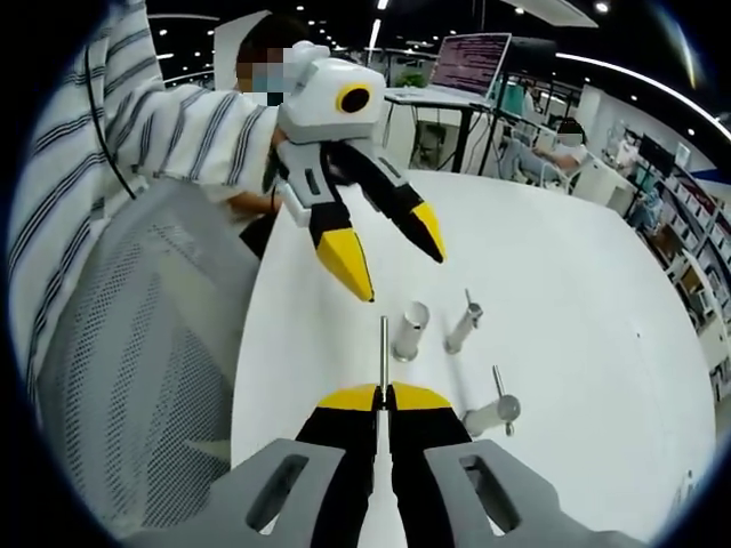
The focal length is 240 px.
I'd like the distance from the camera to the point at (576, 280).
A. 11.7 in B. 22.4 in
Answer: A. 11.7 in
I'd like the distance from the camera to the point at (446, 317).
A. 5.3 in B. 9.6 in C. 3.0 in
Answer: B. 9.6 in
I'd like the distance from the camera to the point at (259, 429).
A. 11.2 in B. 6.0 in C. 20.8 in
Answer: B. 6.0 in
I'd like the distance from the camera to the point at (297, 250).
A. 7.7 in B. 18.1 in C. 11.8 in
Answer: C. 11.8 in
I'd like the distance from the camera to the point at (576, 306).
A. 10.3 in B. 6.1 in
Answer: A. 10.3 in
I'd like the distance from the camera to the point at (300, 243).
A. 6.2 in B. 12.1 in
Answer: B. 12.1 in
is the point at (297, 315) closer than 5 in to the camera
A. Yes B. No
Answer: B. No
How far apart are the point at (297, 315) and the point at (446, 317) in real space, point to point?
A. 10.9 in B. 19.8 in C. 36.0 in D. 6.0 in
Answer: D. 6.0 in
